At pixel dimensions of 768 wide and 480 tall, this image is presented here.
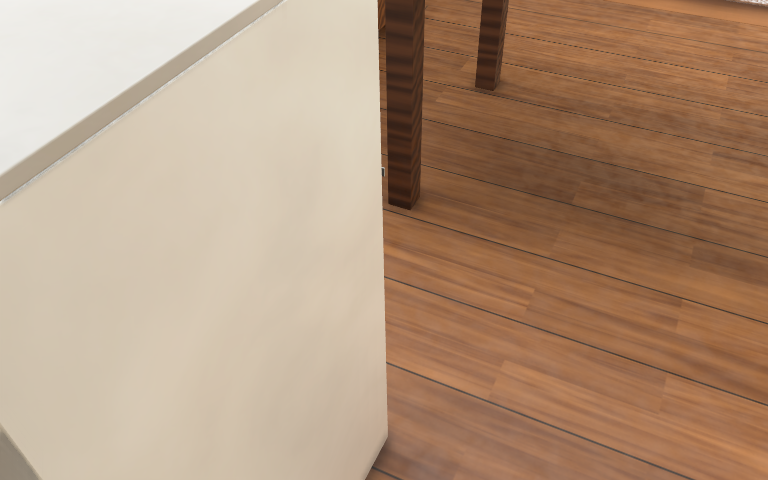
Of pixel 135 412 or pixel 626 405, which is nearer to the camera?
pixel 135 412

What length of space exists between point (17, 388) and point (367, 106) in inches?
19.63

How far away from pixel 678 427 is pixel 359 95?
40.47 inches

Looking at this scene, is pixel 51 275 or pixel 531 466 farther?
pixel 531 466

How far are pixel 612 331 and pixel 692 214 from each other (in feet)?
1.727

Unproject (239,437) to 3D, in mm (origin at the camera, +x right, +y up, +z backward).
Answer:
(-161, -220, -739)

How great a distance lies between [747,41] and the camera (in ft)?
8.527

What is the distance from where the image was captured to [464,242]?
5.841 ft

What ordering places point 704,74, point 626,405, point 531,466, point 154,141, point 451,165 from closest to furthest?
point 154,141
point 531,466
point 626,405
point 451,165
point 704,74

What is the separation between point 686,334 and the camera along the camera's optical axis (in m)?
1.539

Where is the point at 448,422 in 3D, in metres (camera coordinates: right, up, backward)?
(0.134, -0.379, -1.379)

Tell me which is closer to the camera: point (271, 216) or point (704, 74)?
point (271, 216)

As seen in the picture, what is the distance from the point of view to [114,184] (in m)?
0.453

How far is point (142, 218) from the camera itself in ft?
1.605

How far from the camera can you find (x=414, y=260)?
173.3cm

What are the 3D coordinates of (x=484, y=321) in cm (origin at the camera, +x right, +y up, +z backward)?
(23.9, -19.4, -157.7)

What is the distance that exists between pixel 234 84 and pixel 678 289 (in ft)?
4.631

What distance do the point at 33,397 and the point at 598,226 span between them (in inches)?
63.34

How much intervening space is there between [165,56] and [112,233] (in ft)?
0.428

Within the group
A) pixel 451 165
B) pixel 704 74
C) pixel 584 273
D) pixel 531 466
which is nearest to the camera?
pixel 531 466

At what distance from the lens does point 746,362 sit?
58.18 inches

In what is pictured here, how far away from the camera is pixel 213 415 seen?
2.201 feet

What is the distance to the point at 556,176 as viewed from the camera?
198.6 centimetres
